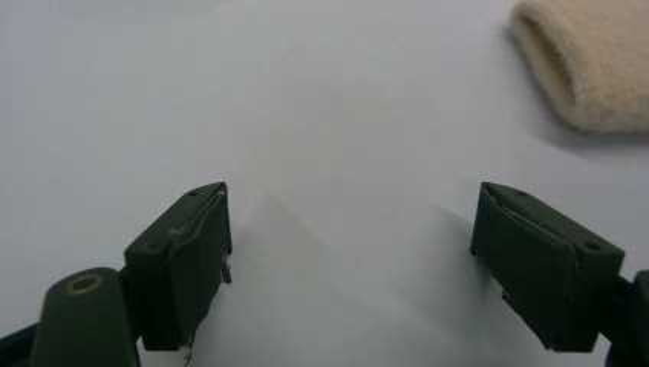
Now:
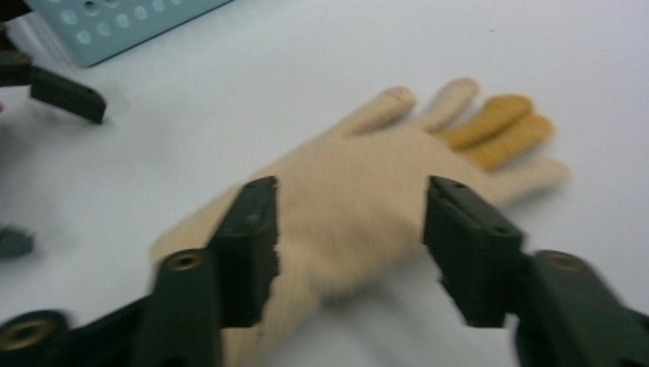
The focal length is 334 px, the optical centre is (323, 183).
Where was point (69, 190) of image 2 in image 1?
out of view
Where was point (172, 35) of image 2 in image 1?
out of view
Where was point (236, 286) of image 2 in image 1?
on the gripper
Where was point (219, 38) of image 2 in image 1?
out of view
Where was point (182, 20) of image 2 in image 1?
out of view
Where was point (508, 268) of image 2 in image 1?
on the gripper
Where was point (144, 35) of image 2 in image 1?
out of view
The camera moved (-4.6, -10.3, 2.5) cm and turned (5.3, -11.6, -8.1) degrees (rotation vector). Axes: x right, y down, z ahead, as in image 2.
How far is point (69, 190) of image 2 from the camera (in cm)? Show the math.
Match in image 1: out of view, so can't triangulate
Estimated depth ≈ 19.3 cm
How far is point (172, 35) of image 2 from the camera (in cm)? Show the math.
Match in image 1: out of view, so can't triangulate
Estimated depth ≈ 28.3 cm
